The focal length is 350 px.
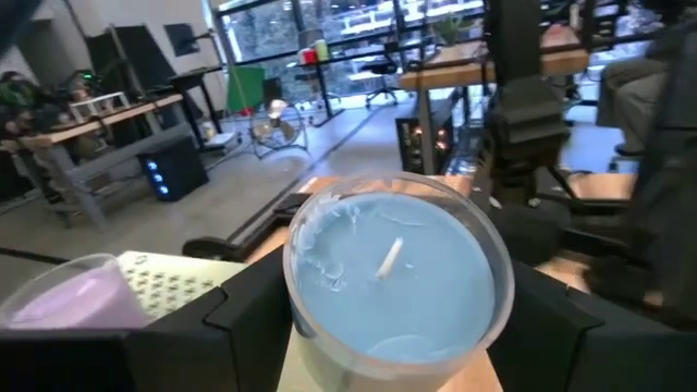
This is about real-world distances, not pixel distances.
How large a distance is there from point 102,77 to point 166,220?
155.3cm

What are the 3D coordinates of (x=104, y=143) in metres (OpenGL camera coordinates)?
(-2.401, 0.548, -3.401)

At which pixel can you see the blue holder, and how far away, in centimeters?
(398,277), 8.4 centimeters

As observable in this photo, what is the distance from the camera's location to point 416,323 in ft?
0.25

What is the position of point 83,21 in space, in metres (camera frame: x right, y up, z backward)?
(-2.907, 1.938, -3.795)

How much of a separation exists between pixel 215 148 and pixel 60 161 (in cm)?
171.6

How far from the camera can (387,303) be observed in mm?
80

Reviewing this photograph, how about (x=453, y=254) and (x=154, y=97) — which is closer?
(x=453, y=254)

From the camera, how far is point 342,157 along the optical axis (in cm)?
362.1

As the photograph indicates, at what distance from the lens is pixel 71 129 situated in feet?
9.67

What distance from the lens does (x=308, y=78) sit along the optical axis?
4846 millimetres

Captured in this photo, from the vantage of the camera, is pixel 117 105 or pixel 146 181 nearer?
pixel 117 105

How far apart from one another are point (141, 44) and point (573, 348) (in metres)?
4.53

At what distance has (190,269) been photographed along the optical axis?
0.831 feet

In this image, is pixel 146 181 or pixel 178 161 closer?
pixel 178 161

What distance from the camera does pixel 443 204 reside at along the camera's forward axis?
0.10 m

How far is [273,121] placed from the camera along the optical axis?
14.501 feet

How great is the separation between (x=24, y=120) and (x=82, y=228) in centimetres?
108.3
